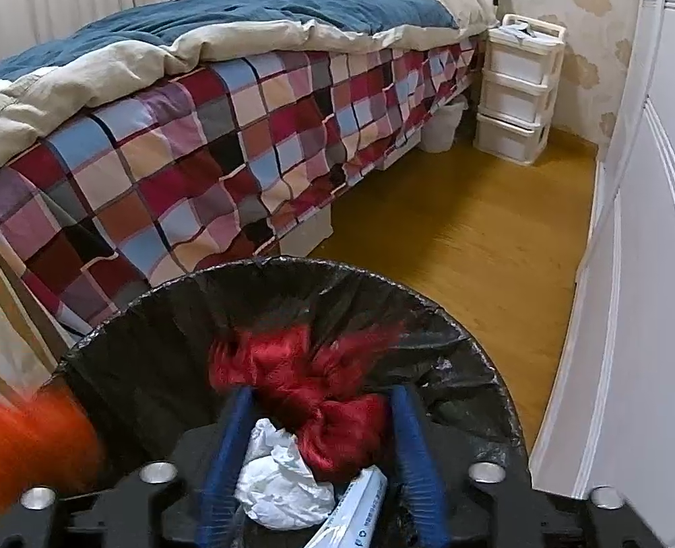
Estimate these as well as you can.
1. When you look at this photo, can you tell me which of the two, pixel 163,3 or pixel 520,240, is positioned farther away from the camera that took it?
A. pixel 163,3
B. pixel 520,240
A.
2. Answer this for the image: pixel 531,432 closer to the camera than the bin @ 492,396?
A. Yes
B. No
B.
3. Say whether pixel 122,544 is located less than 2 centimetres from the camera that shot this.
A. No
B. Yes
A.
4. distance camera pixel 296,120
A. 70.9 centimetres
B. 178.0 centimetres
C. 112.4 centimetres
A.
